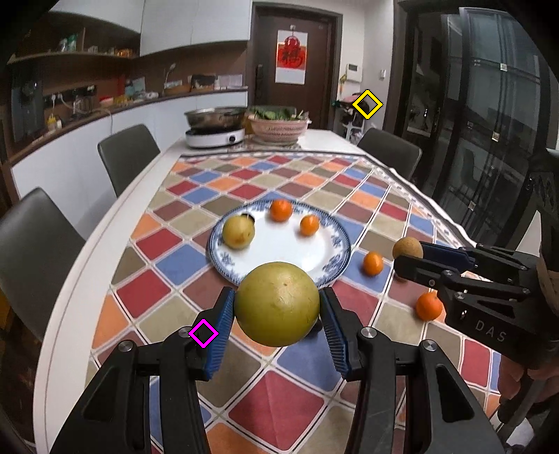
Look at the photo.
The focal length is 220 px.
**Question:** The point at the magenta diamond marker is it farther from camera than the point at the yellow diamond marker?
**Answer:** No.

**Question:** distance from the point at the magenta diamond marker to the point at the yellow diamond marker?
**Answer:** The 3D distance between the point at the magenta diamond marker and the point at the yellow diamond marker comes to 240.0 centimeters.

